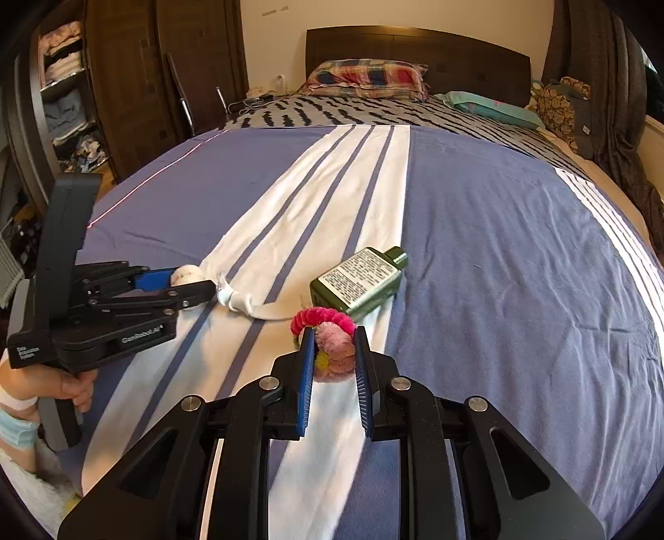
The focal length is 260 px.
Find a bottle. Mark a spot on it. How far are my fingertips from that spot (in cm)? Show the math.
Where the fingertips would meet: at (333, 344), depth ≈ 12.9 cm
Bottle: at (353, 287), depth ≈ 17.6 cm
Forward = object depth - fingertip depth = 17.6 - 12.9 = 4.7 cm
Right of the fingertips ≈ 1.4 cm
Down from the fingertips ≈ -2.7 cm
Distance = sqrt(forward^2 + right^2 + down^2) = sqrt(4.7^2 + 1.4^2 + (-2.7)^2) = 5.6 cm
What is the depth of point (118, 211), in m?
0.376
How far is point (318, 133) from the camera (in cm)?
57.2
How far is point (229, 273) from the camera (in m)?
0.236
